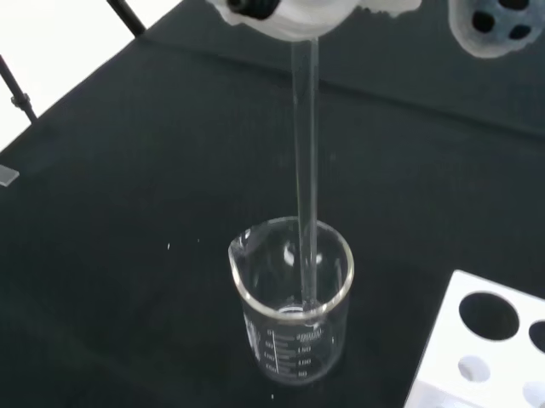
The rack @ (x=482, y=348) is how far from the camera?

~262 mm

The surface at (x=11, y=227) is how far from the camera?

~446 mm

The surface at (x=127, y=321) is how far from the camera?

~380 mm

